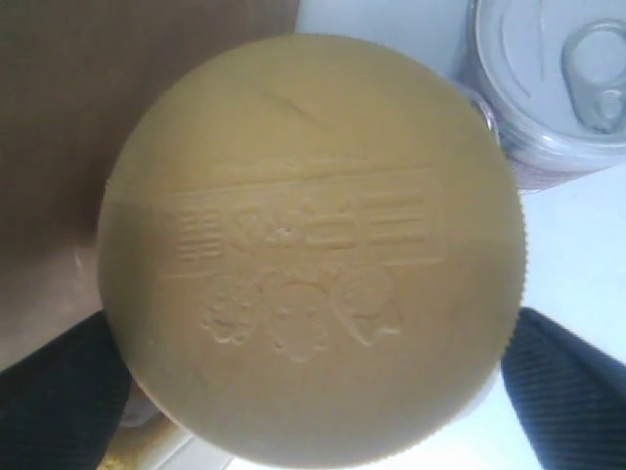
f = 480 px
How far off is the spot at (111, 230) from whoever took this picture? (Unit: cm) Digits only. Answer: 9.6
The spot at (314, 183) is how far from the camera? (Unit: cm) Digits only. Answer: 8.9
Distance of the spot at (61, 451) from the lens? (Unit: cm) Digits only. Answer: 9.0
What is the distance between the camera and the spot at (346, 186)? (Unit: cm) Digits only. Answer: 8.8
